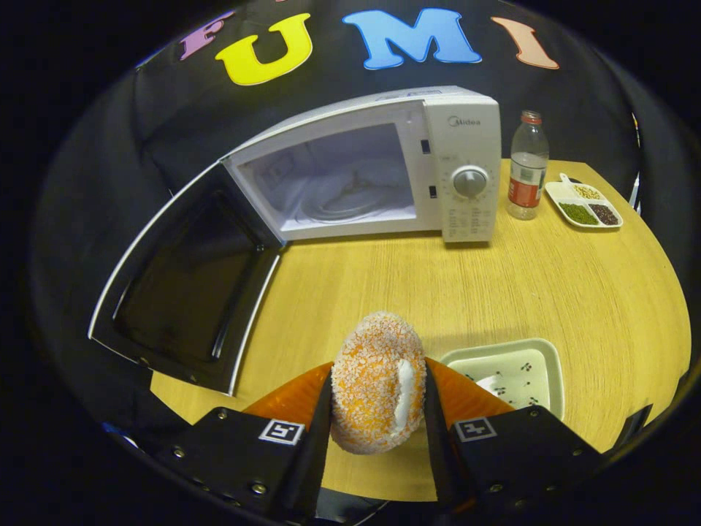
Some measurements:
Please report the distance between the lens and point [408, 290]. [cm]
Around 31.3 cm.
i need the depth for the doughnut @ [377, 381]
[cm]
That's 10.2 cm.
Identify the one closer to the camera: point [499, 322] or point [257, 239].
Point [499, 322] is the nearer one.
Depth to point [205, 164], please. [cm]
The camera is 66.7 cm from point [205, 164].
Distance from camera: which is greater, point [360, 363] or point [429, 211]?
Point [429, 211], by depth.
